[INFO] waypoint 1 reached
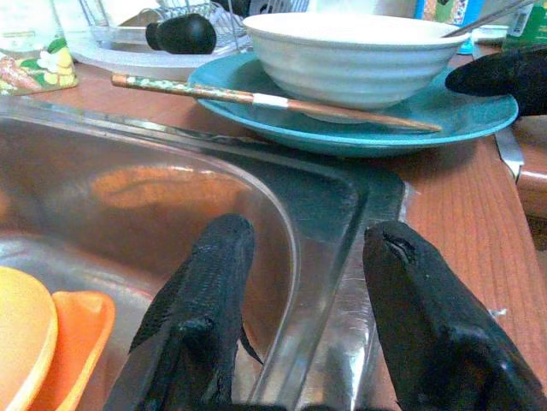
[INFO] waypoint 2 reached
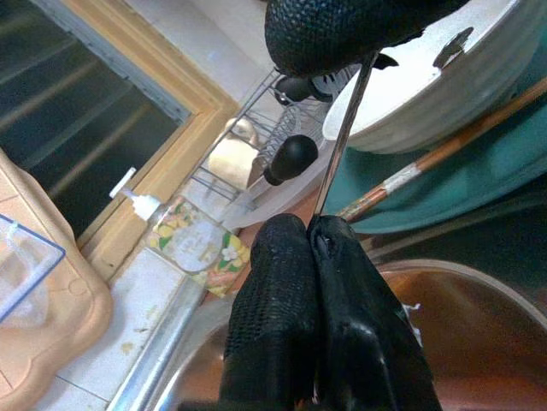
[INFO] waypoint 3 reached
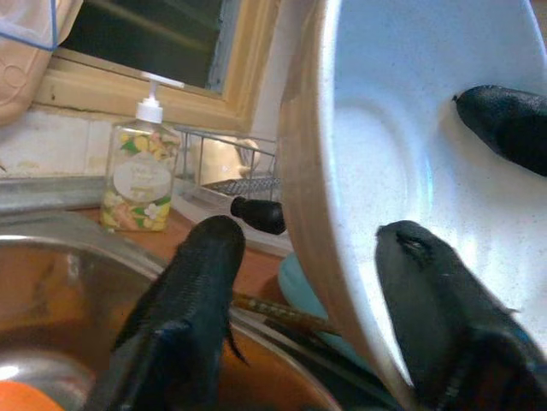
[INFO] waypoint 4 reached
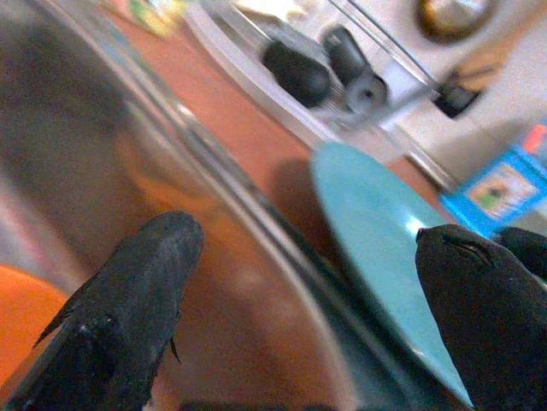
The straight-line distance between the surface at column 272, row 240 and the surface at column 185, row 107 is 11.4 centimetres.
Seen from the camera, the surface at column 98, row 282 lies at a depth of 6.7 centimetres.
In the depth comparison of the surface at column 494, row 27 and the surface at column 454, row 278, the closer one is the surface at column 454, row 278.
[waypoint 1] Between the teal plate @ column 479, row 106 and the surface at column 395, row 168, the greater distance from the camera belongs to the teal plate @ column 479, row 106.
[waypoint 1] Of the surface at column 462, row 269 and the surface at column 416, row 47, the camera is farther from the surface at column 416, row 47.
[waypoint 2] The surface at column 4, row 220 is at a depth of 40.0 centimetres.
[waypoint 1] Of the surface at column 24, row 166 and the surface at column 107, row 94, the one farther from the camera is the surface at column 107, row 94.
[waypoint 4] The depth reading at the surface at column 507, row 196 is 55.5 centimetres.
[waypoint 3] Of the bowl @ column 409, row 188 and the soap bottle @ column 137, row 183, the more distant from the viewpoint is the soap bottle.
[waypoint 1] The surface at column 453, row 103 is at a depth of 27.4 centimetres.
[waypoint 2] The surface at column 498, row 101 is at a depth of 20.5 centimetres.
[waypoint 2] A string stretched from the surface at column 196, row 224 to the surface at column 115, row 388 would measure 22.5 centimetres.
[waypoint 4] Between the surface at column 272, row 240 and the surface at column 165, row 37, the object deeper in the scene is the surface at column 165, row 37.
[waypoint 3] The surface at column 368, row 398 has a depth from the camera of 23.8 centimetres.
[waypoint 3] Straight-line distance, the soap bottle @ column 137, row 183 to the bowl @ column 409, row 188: 32.0 centimetres.
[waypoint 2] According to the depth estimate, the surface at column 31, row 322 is 38.6 centimetres from the camera.
